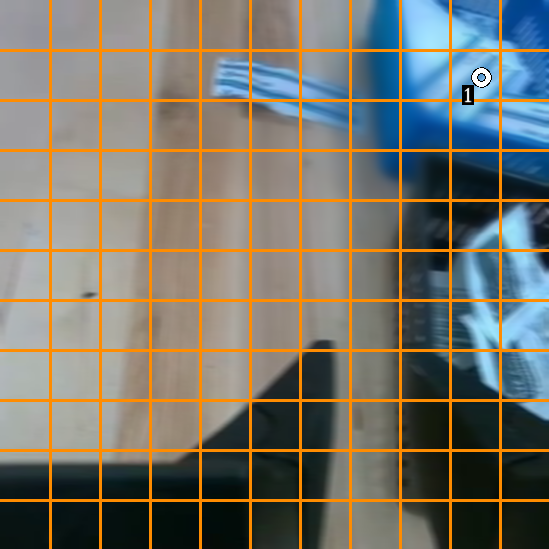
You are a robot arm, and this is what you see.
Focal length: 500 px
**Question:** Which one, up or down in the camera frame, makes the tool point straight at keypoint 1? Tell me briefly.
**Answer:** In the picture, up.

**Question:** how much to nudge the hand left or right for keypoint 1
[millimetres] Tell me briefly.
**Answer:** Close to 76mm right.

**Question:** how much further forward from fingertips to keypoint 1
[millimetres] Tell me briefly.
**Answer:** Around 199mm to go.

